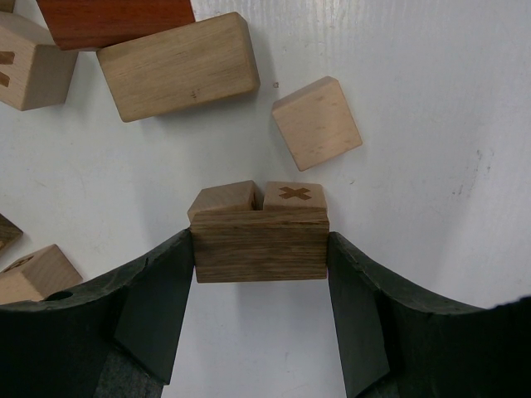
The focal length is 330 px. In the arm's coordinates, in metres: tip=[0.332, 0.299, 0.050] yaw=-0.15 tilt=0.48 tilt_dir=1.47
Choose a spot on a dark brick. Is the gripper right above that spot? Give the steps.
Dark brick: pixel (259, 240)
Where the gripper would land: (260, 237)
Offset right in the picture ≈ 0.000 m
Offset up in the picture ≈ 0.002 m
Picture right, in the arm's axes = (cos(yaw), sin(yaw)) = (cos(-0.15), sin(-0.15)) = (0.989, -0.149)
Picture up, in the arm's axes = (-sin(yaw), cos(yaw)) = (0.149, 0.989)
Move = offset right × picture right + offset up × picture up = 0.000 × (0.989, -0.149) + 0.002 × (0.149, 0.989) = (0.000, 0.002) m
New position = tip + move = (0.332, 0.299) + (0.000, 0.002) = (0.332, 0.301) m
Length of the move = √(0.000² + 0.002²) = 0.002 m
Lined up (within 0.02 m)? 0.002 < 0.02, so yes
